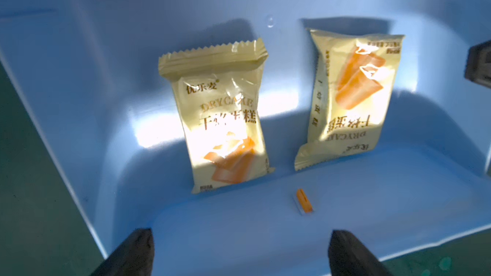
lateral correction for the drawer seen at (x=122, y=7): Left.
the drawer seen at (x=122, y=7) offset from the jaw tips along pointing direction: 9 cm.
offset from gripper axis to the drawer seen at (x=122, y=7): 7 cm to the left, then 7 cm up.
